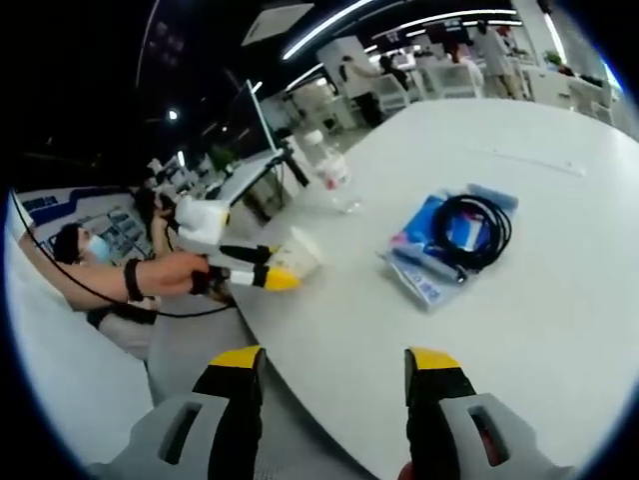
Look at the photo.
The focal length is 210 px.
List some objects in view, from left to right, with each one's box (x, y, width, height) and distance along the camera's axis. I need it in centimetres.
- computer monitor: [199, 81, 78, 79]; 60.5 cm
- clear plastic bottle: [305, 130, 56, 83]; 35.9 cm
- white office chair: [372, 74, 38, 43]; 220.7 cm
- coiled black cable: [431, 194, 81, 78]; 21.2 cm

